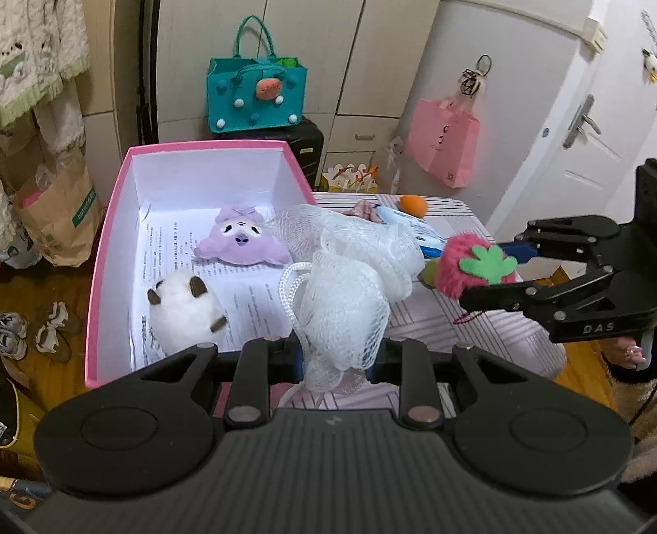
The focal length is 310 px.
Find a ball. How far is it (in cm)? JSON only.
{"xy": [412, 205], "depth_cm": 50.0}
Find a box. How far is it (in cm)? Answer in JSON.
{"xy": [192, 263], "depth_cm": 34.2}
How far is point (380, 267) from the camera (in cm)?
12.0
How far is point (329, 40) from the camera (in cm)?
90.8
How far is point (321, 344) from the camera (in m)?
0.102
